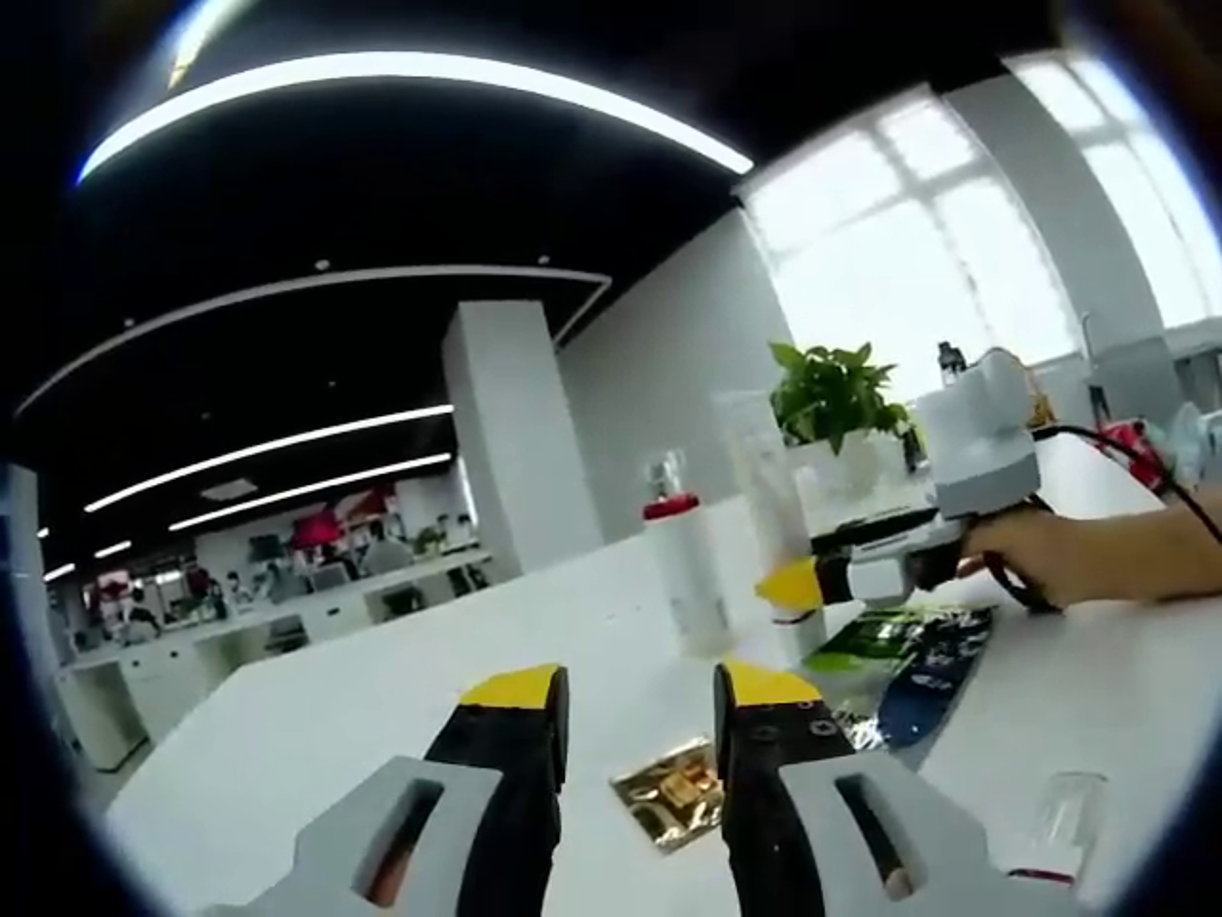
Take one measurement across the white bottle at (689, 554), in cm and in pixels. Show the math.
Real size: about 4.6 cm
Opposite edges: (655, 562), (709, 550)
Size in pixels = sqrt((709 - 655)^2 + (562 - 550)^2) = 55 px
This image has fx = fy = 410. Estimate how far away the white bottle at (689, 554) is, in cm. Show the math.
Depth = focal length * real size / size in pixels = 410 * 4.6 / 55 = 34.3 cm
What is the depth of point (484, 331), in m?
2.775
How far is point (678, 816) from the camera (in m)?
0.140
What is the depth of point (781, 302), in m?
2.260
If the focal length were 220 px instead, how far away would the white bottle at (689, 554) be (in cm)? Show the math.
Depth = focal length * real size / size in pixels = 220 * 4.6 / 55 = 18.4 cm
